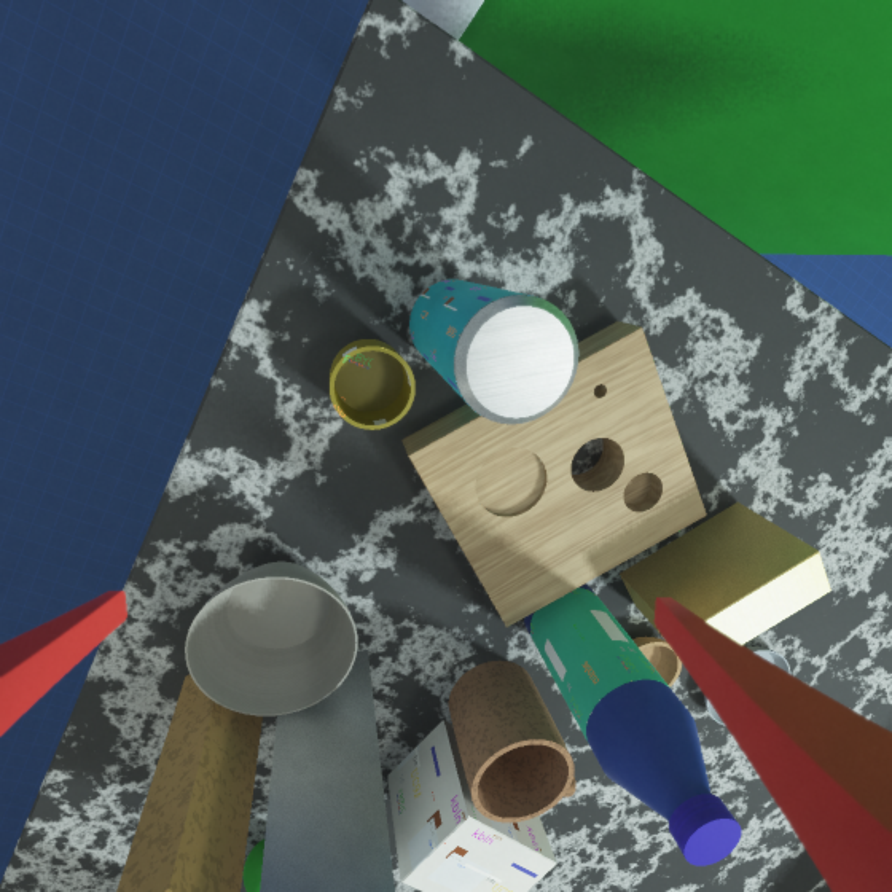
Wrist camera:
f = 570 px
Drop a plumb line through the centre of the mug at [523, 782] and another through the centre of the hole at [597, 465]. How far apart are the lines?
8.4 in
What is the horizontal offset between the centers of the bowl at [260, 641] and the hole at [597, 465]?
9.1 in
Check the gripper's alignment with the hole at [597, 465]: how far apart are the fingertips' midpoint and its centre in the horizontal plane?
6.7 in
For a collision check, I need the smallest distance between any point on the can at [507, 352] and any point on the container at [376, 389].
0.4 in
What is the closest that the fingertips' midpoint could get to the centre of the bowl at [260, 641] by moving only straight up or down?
6.6 in
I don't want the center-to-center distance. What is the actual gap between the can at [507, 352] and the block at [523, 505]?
1.0 in
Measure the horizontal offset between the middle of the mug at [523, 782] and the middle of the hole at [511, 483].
7.8 in
